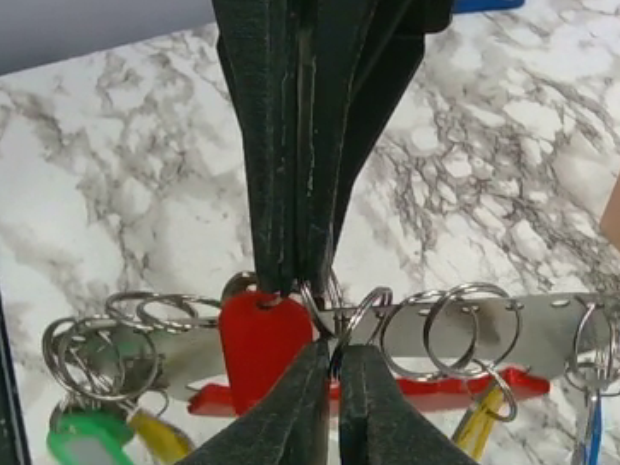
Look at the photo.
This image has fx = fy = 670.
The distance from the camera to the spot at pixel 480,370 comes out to 6in.
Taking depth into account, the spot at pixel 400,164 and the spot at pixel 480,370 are 16in apart.
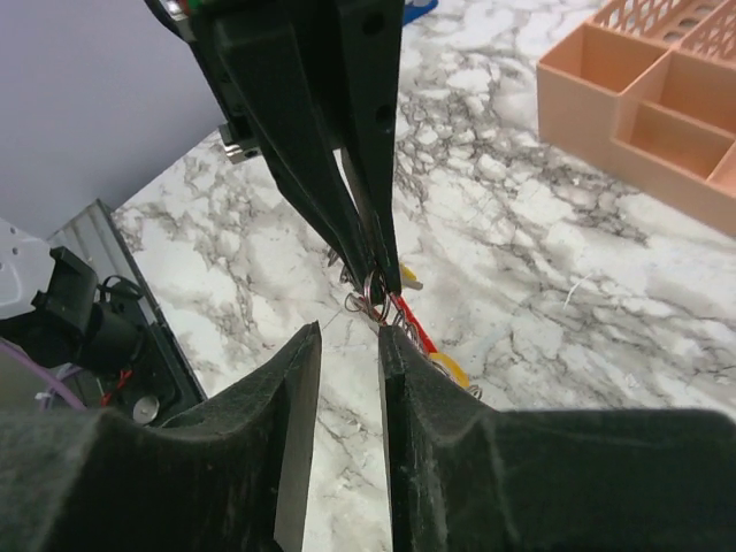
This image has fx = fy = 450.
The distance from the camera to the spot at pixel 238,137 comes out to 8in.
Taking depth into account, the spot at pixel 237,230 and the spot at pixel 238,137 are 14in apart.
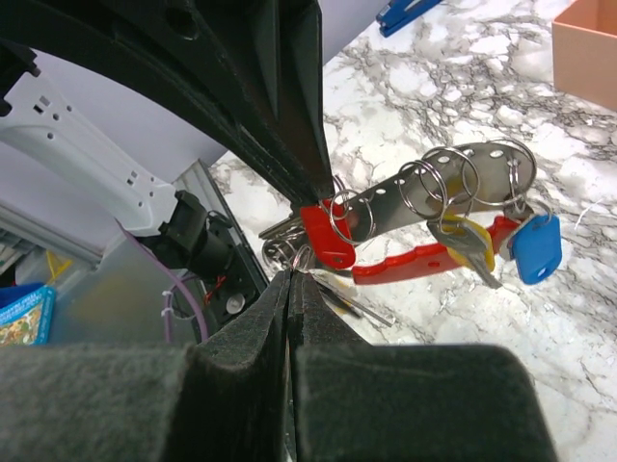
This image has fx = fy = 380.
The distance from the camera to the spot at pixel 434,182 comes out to 6in.
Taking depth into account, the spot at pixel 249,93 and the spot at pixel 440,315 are 13in apart.
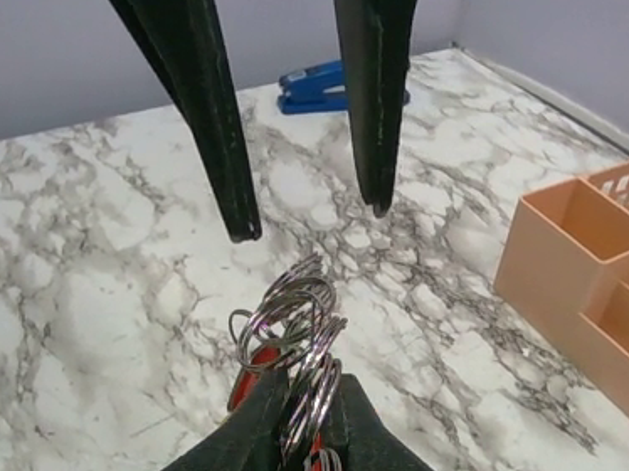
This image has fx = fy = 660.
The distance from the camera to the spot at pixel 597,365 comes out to 18in.
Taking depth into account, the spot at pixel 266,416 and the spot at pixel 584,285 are 15in apart.
